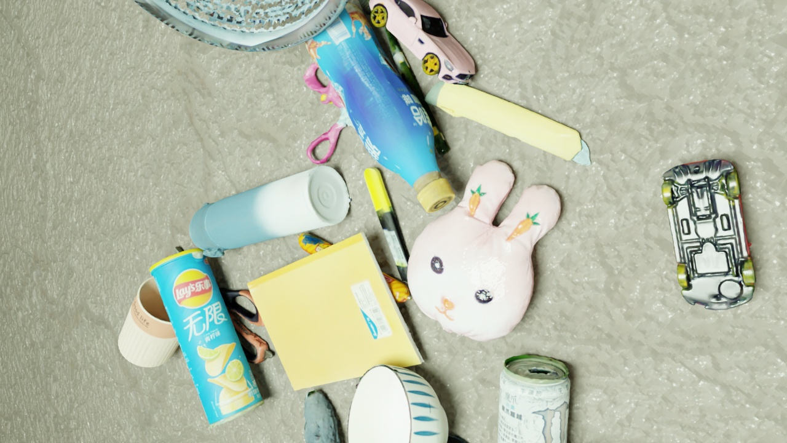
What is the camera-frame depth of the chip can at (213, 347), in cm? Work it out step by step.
Opposite edges: (175, 254), (237, 416)
Physical size across the line of sight ≈ 21.6 cm
Size in the image = √((237 - 175)² + (416 - 254)²) = 173 px
Focal length ≈ 560 px
Distance = focal length × physical size / size in the image = 560 × 21.6 / 173 = 69.9 cm
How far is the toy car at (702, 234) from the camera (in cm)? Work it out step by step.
Opposite edges: (696, 162), (721, 309)
Physical size across the line of sight ≈ 10.7 cm
Size in the image = √((721 - 696)² + (309 - 162)²) = 149 px
Distance = focal length × physical size / size in the image = 560 × 10.7 / 149 = 40.2 cm
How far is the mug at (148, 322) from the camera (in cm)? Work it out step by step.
Opposite edges: (140, 285), (168, 359)
Physical size across the line of sight ≈ 11.2 cm
Size in the image = √((168 - 140)² + (359 - 285)²) = 79 px
Distance = focal length × physical size / size in the image = 560 × 11.2 / 79 = 79.4 cm
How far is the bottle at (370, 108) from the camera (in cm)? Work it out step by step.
Opposite edges: (316, 35), (429, 212)
Physical size across the line of sight ≈ 19.5 cm
Size in the image = √((429 - 316)² + (212 - 35)²) = 210 px
Distance = focal length × physical size / size in the image = 560 × 19.5 / 210 = 52.0 cm
